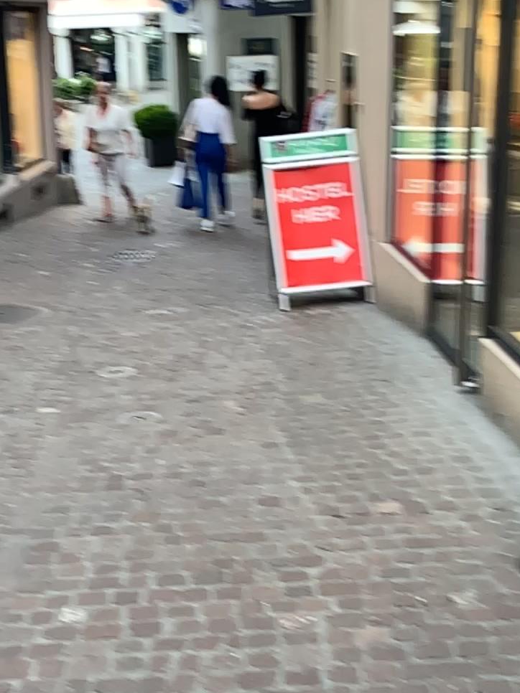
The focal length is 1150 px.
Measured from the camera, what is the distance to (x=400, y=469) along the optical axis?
4.51 metres

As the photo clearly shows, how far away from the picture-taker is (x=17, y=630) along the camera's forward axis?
3227 millimetres

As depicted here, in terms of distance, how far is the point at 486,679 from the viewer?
2.91 metres

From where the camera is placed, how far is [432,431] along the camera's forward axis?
4.93 meters

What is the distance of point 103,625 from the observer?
3259 mm

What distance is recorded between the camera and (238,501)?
4.22 m

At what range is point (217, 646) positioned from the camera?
123 inches

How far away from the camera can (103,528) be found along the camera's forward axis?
157 inches
